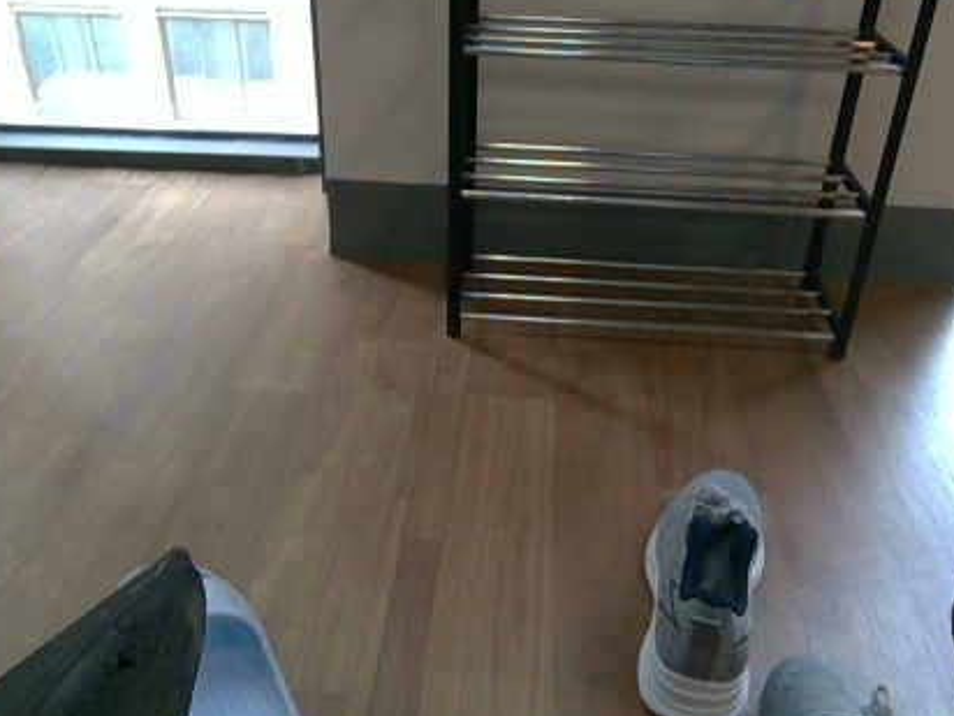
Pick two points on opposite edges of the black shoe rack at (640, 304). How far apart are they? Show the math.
Physical size ≈ 51.9 cm
Edge pixels: (451, 86), (914, 89)
Size in the image = √((914 - 451)² + (89 - 86)²) = 463 px
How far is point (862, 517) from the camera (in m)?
0.874
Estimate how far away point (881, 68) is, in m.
1.043
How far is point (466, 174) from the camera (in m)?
1.183
